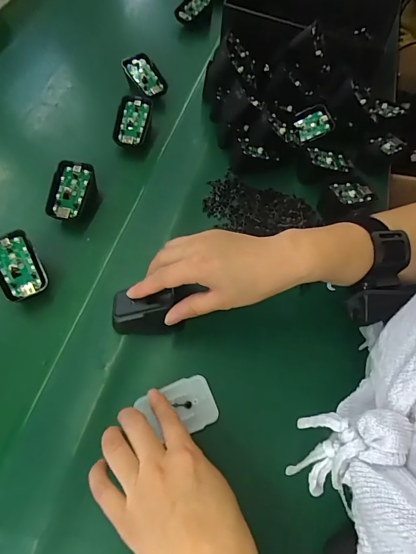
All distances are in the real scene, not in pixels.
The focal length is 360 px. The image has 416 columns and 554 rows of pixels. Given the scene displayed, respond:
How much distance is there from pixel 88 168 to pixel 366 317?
335 millimetres

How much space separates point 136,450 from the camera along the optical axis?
259mm

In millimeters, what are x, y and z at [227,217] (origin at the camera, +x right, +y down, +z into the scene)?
(24, -71, 432)

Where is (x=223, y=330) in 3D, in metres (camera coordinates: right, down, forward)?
(0.016, 0.055, 0.374)

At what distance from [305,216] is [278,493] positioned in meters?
0.296

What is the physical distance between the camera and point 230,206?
43.7cm

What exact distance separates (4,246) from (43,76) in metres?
1.035

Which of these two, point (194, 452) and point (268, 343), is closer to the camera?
point (194, 452)

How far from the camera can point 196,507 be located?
0.231 m

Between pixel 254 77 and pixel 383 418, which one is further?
pixel 254 77

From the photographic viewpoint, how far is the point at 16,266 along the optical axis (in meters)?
0.363

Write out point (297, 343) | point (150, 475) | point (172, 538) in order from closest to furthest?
point (172, 538)
point (150, 475)
point (297, 343)

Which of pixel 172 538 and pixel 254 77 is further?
pixel 254 77

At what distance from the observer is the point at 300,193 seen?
1.479ft

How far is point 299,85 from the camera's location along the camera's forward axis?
47.2 cm

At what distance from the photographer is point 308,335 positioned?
369 millimetres

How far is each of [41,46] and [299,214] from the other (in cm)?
106.7

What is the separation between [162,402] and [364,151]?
1.268ft

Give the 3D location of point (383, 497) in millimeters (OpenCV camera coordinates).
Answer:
(81, 102, 167)

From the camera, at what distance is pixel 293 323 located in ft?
1.212

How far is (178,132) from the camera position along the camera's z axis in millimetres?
533

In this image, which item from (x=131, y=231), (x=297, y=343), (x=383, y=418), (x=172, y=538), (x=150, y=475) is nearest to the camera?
(x=383, y=418)

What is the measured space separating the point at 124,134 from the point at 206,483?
0.414 m
